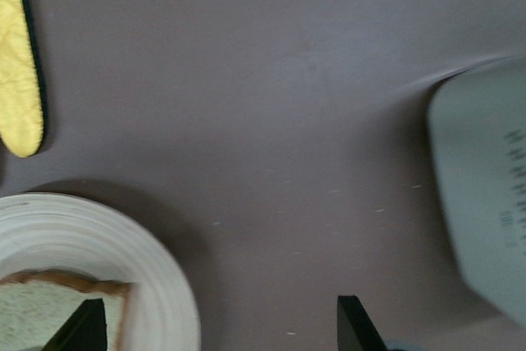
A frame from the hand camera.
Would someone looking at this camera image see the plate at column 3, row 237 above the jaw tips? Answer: yes
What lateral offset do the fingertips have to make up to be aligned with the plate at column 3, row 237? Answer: left 23.5 centimeters
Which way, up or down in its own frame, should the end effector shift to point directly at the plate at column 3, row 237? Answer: down
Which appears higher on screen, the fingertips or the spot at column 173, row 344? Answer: the fingertips
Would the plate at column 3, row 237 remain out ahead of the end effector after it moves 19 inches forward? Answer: no
